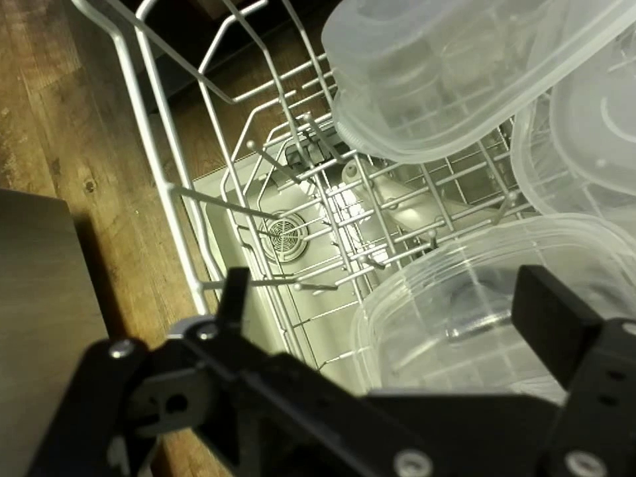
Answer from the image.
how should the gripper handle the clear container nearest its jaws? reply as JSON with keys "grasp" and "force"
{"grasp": "pinch the rim, keeping clear of the rack wires", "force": "light, since thin plastic can flex"}
Please determine whether pixel (87, 269) is closer to the camera than the lunch box at (451, 350).
no
Along the viewing direction, how far away is pixel (521, 316) (millimeters)?
161
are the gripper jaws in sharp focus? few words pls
no, a bit blurry
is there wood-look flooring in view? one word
Yes
How much distance separates the camera from pixel (234, 331) (millimeters)?
119
